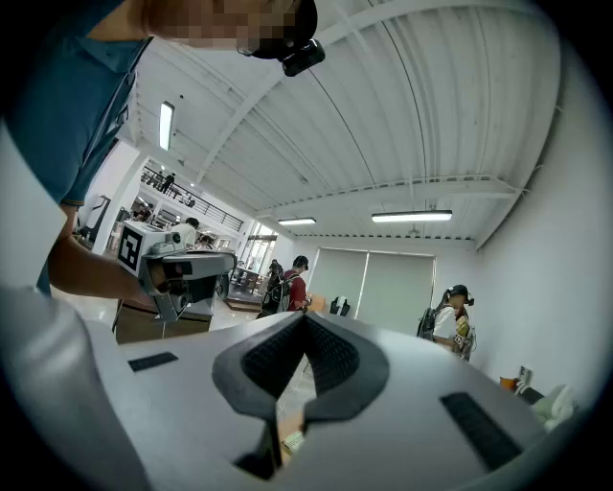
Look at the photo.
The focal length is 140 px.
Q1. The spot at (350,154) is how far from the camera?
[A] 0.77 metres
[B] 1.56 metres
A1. B

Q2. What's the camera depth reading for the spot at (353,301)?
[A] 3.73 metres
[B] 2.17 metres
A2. A

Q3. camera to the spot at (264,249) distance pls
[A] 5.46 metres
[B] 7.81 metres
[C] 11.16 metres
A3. A

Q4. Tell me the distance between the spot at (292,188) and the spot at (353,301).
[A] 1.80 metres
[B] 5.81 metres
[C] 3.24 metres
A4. C

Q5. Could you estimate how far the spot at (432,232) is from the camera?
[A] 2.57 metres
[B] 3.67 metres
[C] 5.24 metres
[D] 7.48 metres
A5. A

